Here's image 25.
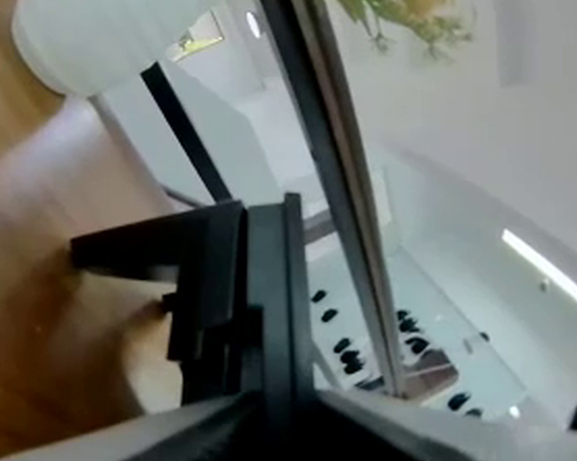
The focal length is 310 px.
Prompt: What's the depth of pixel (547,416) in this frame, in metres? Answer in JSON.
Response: {"value_m": 2.60}

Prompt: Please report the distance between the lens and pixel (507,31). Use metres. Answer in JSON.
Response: {"value_m": 2.77}

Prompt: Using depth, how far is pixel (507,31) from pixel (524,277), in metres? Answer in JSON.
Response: {"value_m": 2.86}

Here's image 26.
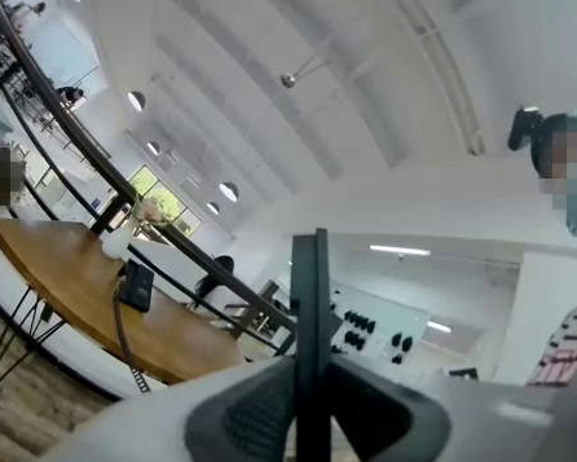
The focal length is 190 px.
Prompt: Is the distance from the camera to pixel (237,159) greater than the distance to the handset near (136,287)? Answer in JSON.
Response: {"value": true}

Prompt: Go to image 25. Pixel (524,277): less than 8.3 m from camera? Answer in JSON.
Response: {"value": true}

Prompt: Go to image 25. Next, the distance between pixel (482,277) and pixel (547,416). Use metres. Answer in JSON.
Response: {"value_m": 1.84}

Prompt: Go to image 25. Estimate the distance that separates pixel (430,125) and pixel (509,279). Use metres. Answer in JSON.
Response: {"value_m": 2.16}

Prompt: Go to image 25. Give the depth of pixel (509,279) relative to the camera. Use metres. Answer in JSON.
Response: {"value_m": 3.49}

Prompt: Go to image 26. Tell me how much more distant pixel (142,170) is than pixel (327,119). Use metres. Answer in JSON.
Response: {"value_m": 2.88}

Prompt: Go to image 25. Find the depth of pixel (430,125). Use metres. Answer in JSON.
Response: {"value_m": 3.11}

